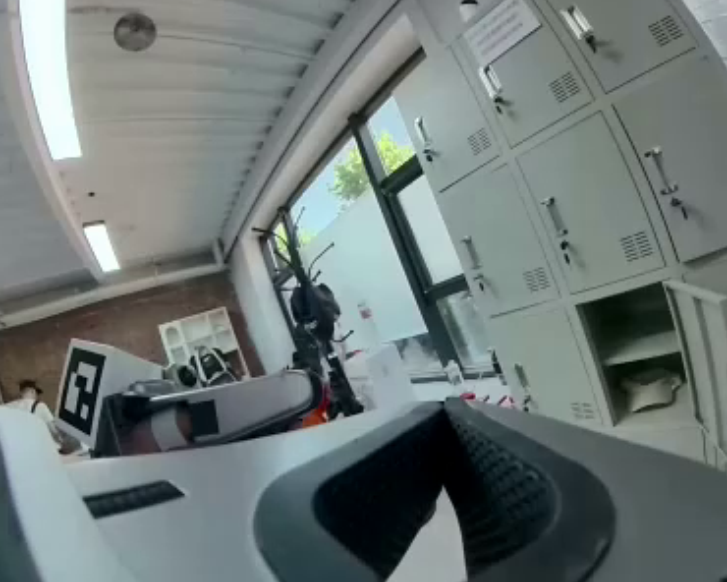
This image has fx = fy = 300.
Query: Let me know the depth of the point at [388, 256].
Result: 7.4 feet
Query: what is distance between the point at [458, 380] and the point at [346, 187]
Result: 5.8 feet
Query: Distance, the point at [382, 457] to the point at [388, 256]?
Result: 7.2 feet
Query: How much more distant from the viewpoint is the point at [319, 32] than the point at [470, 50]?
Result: 3.0 feet
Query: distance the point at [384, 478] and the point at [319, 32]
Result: 7.6 feet
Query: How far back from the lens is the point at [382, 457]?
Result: 0.3 feet
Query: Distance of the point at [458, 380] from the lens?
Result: 5.7 feet
